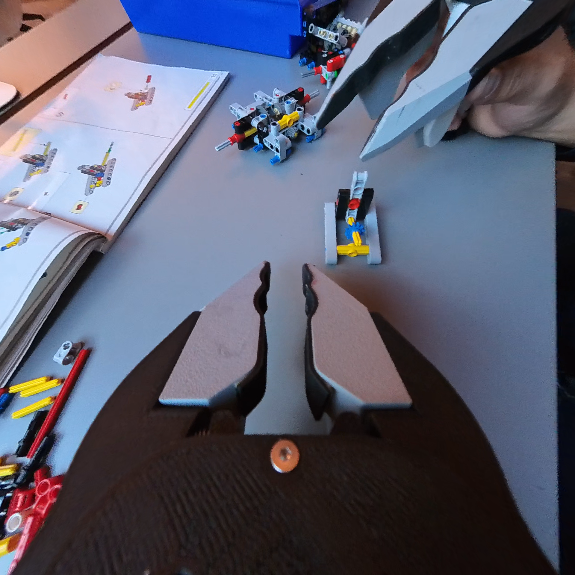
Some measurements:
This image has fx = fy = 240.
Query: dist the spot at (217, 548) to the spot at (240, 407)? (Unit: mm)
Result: 33 millimetres
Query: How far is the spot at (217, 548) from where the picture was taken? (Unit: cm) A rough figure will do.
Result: 4 centimetres
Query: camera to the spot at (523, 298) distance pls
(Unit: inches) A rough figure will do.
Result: 7 inches
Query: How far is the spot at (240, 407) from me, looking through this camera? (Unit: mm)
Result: 71 millimetres
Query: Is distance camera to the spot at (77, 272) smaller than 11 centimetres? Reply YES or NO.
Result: NO
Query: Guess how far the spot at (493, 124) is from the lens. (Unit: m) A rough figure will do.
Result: 0.21 metres
